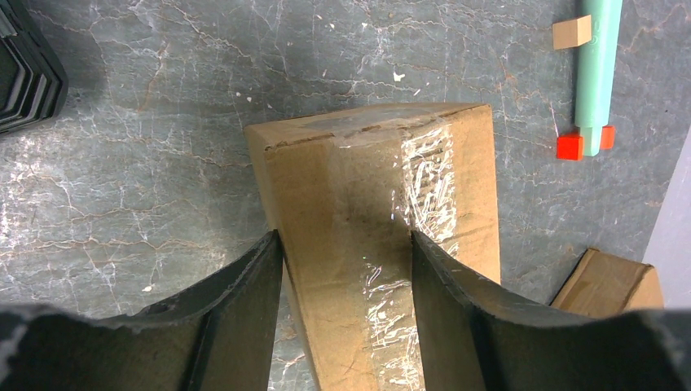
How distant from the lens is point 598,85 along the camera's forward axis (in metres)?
0.37

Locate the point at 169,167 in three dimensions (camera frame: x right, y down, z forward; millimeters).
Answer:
(-107, -17, 207)

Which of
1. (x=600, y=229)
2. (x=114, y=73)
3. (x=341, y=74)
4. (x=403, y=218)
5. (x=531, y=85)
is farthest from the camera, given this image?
(x=600, y=229)

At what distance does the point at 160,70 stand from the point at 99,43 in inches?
1.15

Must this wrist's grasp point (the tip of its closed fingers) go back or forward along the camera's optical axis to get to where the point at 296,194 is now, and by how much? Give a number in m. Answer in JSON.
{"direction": "back", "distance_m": 0.022}

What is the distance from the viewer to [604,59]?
1.183 feet

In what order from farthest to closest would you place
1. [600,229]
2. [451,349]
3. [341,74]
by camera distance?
1. [600,229]
2. [341,74]
3. [451,349]

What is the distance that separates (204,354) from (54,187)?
0.576ft

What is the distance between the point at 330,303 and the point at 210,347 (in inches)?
2.99

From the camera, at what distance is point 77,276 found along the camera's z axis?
194 mm

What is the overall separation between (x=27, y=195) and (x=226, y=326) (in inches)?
6.77

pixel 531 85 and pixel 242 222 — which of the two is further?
pixel 531 85

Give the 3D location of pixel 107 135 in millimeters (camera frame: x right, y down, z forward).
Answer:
(-132, -33, 189)

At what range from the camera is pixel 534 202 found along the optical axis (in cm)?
40.3

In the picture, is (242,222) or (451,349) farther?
(242,222)

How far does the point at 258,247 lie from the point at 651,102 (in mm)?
622

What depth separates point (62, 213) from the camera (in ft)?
0.61

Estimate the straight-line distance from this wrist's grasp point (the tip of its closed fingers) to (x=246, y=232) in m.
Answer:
0.11

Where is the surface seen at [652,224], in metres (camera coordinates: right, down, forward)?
(0.512, 0.047, 0.593)

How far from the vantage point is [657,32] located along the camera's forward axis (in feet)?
1.55

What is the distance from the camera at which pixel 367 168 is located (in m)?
0.13

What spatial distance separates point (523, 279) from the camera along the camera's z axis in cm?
42.2

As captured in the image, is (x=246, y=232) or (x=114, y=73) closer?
(x=114, y=73)

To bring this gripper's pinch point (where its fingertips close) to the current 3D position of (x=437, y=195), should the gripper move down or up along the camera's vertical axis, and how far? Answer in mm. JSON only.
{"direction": "up", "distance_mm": 19}

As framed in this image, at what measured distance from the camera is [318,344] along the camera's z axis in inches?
5.65

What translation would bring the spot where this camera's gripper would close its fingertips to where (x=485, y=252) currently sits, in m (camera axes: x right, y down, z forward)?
(0.064, 0.007, 0.013)

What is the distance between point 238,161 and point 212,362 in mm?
173
